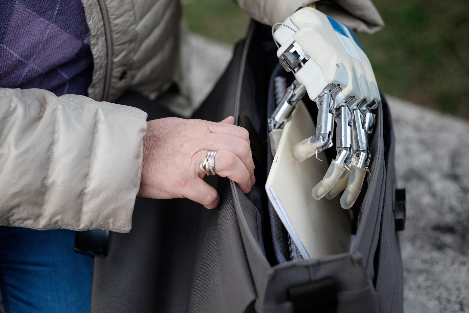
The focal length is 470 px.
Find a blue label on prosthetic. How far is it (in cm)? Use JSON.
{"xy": [346, 39], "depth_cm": 42.1}
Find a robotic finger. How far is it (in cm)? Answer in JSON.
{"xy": [358, 156], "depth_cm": 37.3}
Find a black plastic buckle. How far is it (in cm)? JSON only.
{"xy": [399, 207], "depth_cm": 44.6}
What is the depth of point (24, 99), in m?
0.363
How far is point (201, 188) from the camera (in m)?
0.382
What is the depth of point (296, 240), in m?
0.355
